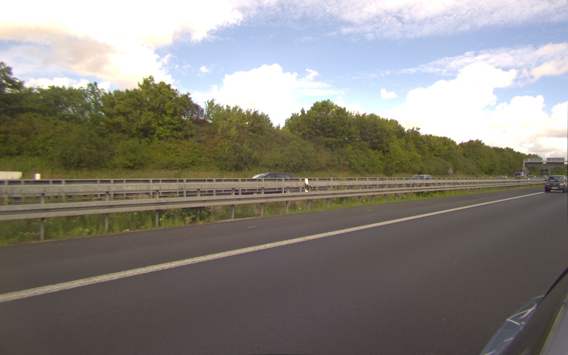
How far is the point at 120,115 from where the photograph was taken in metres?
35.2

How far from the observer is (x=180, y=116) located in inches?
1502

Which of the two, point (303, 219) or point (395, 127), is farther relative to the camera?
point (395, 127)

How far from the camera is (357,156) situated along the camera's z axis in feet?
170

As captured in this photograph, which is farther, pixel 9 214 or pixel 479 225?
pixel 479 225

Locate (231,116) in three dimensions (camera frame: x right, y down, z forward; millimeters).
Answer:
(-7540, -8573, 45415)

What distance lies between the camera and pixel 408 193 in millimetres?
19377

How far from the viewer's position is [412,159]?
6620 cm

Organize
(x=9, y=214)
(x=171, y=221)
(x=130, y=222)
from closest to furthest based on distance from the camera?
1. (x=9, y=214)
2. (x=130, y=222)
3. (x=171, y=221)

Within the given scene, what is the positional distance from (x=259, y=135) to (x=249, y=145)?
4179mm

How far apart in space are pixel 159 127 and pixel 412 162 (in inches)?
2079

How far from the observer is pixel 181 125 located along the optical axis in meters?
38.6

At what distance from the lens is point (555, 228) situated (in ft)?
27.2

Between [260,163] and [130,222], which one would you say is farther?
[260,163]

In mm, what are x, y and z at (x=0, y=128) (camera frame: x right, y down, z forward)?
(-27154, -4266, 28533)

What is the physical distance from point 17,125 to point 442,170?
80901 millimetres

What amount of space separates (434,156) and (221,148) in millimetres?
59968

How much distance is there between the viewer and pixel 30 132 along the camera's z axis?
29.8 m

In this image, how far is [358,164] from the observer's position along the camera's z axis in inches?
2057

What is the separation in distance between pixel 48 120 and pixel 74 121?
4237 millimetres

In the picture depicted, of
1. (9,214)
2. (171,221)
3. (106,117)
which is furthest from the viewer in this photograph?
(106,117)

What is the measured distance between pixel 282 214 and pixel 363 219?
10.4 feet

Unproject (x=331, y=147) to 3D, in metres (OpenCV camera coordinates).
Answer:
(9.35, -4.73, 53.47)
